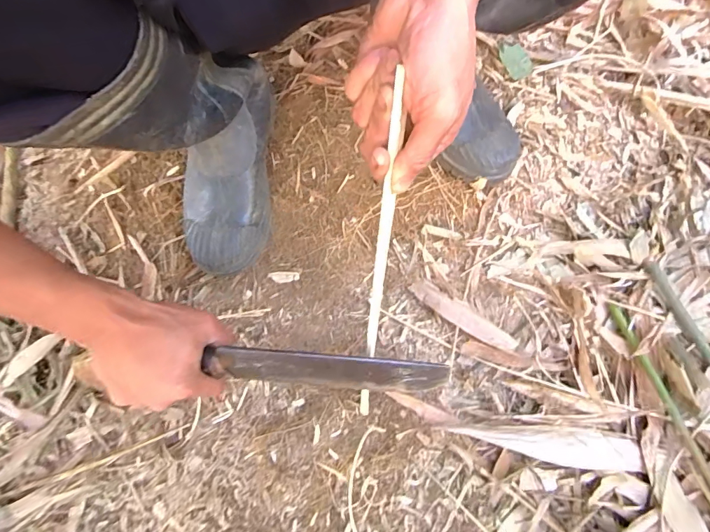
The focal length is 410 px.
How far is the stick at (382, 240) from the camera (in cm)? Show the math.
Edge pixels: (402, 65), (365, 415)
Real span ≈ 29.7 cm
Span in pixels = √((402 - 365)² + (415 - 65)²) = 352 px
Distance from the camera = focal length × real span / span in pixels = 410 × 29.7 / 352 = 34.6 cm
